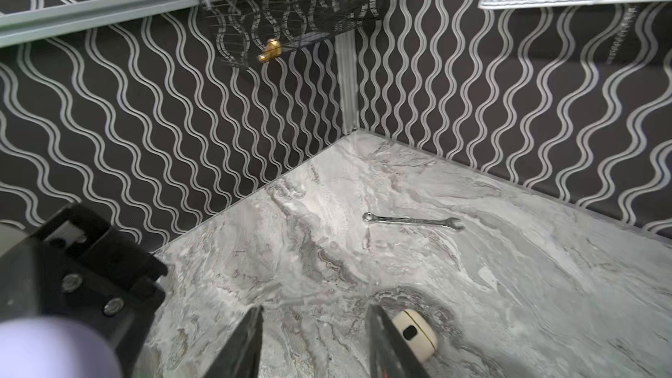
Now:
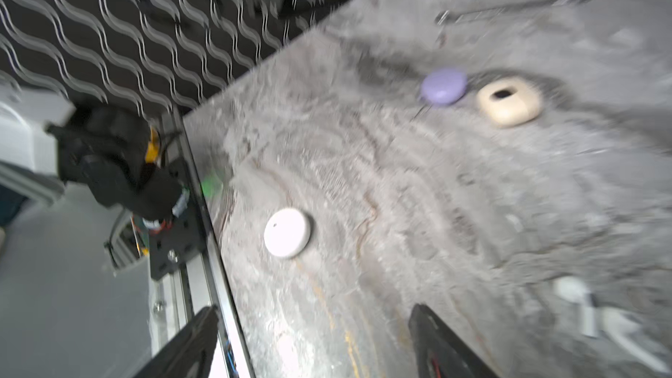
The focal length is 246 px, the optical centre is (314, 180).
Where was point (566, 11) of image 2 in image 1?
[449, 236]
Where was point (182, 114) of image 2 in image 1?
hidden
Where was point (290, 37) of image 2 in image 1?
[241, 192]
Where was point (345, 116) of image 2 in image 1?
[288, 317]
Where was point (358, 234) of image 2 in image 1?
out of view
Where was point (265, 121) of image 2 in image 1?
[207, 305]
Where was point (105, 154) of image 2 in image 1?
moved
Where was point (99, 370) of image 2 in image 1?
out of view
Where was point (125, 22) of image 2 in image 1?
[65, 190]
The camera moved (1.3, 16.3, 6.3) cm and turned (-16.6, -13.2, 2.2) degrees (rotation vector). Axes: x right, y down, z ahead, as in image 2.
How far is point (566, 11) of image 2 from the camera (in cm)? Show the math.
In image 1: (449, 236)
Lens distortion: small, but non-square pixels can throw off triangulation
Estimated depth ~ 31.1 cm
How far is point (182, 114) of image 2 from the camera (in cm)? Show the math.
In image 1: hidden, so can't triangulate
Estimated depth ~ 56.6 cm
